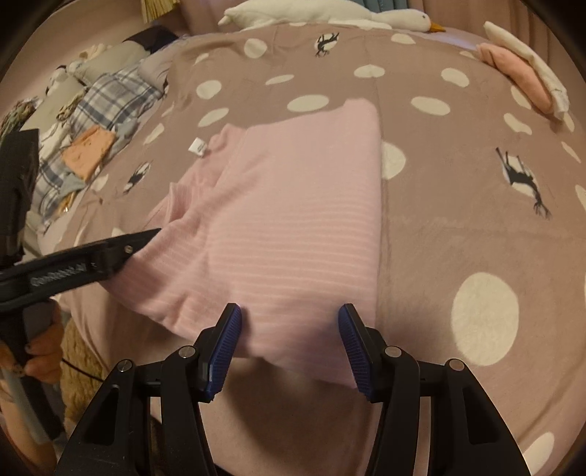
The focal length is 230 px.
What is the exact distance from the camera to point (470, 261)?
5.24 inches

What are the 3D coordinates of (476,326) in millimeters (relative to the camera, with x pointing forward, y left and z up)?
(111, -126, -51)

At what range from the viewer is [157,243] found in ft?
0.445

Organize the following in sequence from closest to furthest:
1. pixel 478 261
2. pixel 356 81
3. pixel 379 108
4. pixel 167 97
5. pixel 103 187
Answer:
1. pixel 478 261
2. pixel 379 108
3. pixel 356 81
4. pixel 103 187
5. pixel 167 97

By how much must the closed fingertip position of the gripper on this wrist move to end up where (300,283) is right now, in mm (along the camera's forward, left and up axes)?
(0, -4, 18)

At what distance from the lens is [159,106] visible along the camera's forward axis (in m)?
0.591

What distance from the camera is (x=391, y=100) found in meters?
0.274

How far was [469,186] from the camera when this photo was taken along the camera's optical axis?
0.536ft

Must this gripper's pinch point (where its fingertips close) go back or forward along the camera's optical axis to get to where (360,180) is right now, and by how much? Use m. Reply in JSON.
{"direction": "forward", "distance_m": 0.025}

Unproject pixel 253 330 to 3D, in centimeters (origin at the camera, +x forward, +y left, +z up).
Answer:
(12.5, 2.2, -4.6)

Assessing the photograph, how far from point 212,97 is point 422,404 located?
0.656 m

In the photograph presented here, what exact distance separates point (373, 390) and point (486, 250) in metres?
0.155

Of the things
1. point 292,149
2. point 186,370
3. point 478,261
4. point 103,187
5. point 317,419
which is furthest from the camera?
point 103,187

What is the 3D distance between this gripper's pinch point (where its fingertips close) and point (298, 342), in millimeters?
17

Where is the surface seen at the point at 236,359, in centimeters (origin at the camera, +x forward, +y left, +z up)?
(13.9, 3.9, -7.4)

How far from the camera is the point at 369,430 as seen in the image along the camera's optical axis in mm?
99

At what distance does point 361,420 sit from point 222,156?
26.0 cm

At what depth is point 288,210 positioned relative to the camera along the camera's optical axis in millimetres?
158

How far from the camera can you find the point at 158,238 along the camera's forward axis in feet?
0.451

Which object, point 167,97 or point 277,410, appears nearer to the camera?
point 277,410

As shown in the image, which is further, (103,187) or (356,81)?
(103,187)

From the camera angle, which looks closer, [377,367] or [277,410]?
[377,367]

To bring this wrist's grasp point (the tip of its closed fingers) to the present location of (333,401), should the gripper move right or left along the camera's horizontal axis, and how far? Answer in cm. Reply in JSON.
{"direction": "right", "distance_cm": 2.3}

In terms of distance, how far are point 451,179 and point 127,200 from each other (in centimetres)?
44.0

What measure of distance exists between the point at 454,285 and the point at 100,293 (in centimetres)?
36.1

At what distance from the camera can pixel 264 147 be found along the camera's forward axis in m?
0.205

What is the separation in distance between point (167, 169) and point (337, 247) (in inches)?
12.16
